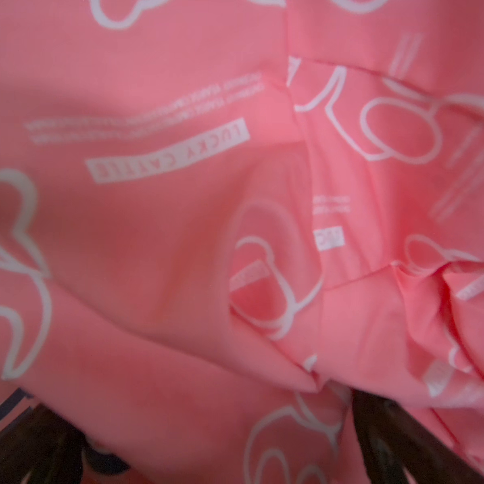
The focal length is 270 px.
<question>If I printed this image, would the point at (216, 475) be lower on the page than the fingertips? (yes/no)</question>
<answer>yes</answer>
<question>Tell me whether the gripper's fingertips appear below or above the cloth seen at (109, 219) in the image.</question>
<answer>below</answer>
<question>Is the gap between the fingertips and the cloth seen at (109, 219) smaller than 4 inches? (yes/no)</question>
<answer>yes</answer>
